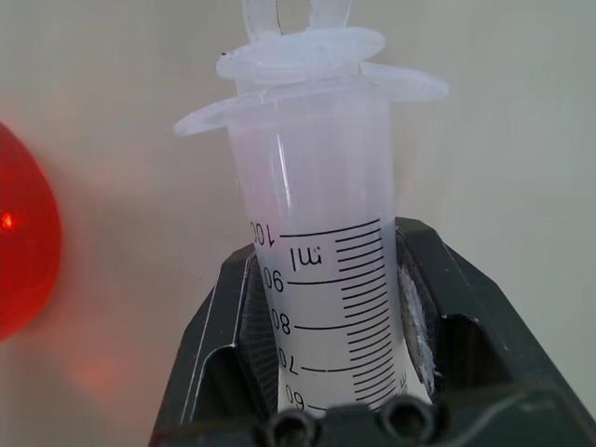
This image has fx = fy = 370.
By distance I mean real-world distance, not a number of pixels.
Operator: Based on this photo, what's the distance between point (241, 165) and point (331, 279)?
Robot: Around 0.030 meters.
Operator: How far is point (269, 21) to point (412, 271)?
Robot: Around 0.059 meters.
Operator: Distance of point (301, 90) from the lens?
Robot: Around 0.069 meters.
